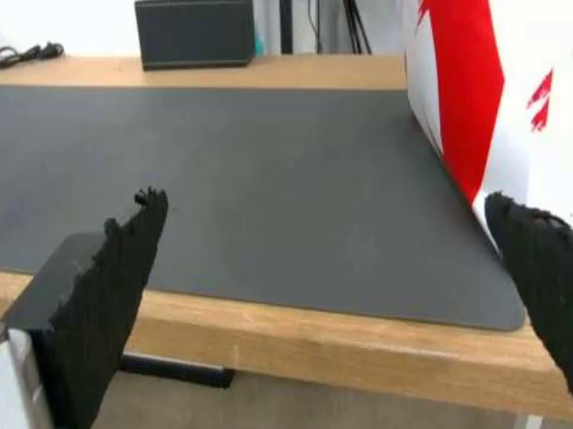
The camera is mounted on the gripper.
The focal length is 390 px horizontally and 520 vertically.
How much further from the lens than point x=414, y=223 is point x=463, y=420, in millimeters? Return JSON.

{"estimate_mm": 873}

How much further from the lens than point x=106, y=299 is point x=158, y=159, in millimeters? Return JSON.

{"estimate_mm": 284}

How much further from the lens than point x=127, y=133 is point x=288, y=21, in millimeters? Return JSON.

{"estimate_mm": 997}

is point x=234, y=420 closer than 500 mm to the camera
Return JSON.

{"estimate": false}

